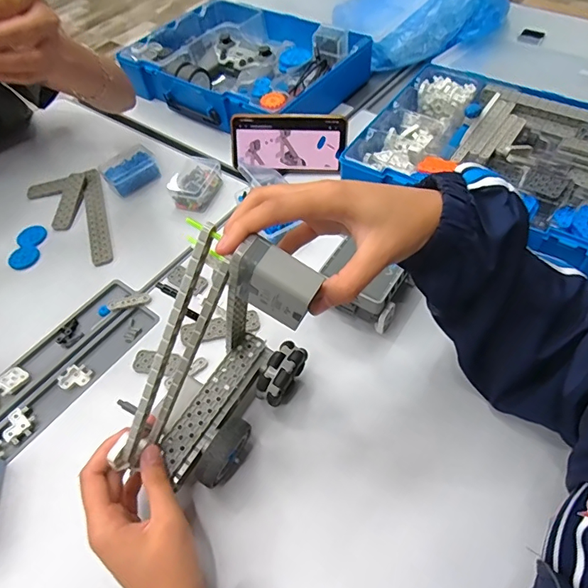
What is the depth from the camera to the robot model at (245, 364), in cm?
34.8
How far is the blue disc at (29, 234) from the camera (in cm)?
62.1
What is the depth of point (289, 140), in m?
0.637
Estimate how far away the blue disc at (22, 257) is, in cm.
60.0
